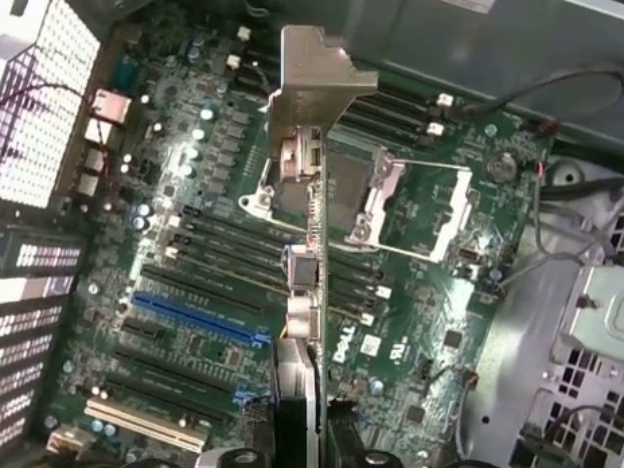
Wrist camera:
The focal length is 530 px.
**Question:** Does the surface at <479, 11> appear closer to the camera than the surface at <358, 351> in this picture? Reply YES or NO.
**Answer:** YES

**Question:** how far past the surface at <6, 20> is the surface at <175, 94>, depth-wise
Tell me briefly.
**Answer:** The surface at <175, 94> sits 13.7cm further back.

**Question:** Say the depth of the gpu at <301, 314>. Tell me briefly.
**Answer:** I'd estimate 16.1cm.

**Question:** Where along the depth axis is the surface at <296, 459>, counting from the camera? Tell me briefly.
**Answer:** Roughly 13.3cm from the viewpoint.

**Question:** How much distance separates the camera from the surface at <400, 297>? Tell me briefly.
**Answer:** About 37.4cm.

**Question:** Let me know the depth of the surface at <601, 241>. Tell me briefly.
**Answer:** Its depth is about 39.1cm.

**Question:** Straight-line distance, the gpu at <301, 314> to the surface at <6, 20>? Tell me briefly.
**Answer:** Roughly 20.1cm.

